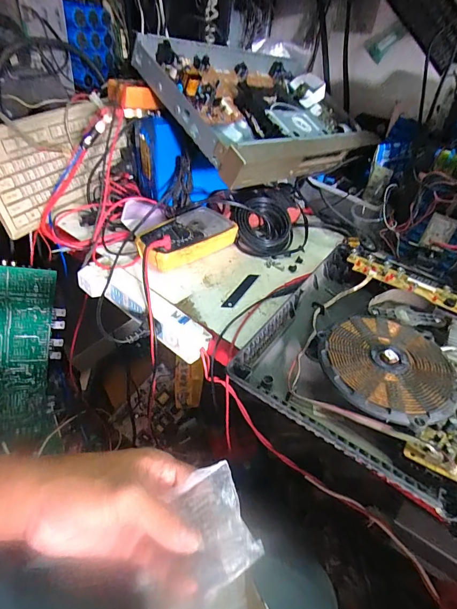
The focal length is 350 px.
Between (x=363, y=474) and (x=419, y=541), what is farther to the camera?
(x=363, y=474)

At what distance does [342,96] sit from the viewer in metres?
0.739

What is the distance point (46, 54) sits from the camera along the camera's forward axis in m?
0.755

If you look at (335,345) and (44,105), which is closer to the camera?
(335,345)

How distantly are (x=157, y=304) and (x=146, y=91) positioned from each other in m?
0.341

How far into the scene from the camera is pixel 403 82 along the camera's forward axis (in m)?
0.682

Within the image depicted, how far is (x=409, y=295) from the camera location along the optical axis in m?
0.484

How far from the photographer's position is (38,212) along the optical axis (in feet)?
1.910

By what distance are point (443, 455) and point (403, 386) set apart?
67 millimetres

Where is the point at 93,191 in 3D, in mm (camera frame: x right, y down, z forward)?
(-256, -214, 658)

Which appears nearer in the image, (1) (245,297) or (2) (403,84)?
(1) (245,297)

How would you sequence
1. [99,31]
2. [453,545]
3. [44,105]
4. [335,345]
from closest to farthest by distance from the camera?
[335,345]
[453,545]
[44,105]
[99,31]

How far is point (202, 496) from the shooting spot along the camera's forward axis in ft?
0.978

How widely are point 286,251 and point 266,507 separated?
52.4cm

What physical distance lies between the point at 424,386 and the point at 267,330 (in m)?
0.172

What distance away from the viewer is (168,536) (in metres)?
0.259

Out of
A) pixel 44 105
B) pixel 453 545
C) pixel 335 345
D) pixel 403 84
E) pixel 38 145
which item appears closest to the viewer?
pixel 335 345

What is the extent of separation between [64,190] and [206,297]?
1.132ft

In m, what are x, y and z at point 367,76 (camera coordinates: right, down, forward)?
(0.284, -0.465, 0.708)

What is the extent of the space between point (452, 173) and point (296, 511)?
0.653 metres

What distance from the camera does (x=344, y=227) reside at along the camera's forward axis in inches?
27.80

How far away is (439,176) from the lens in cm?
52.1

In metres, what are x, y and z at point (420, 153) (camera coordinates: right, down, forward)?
(0.302, -0.238, 0.545)
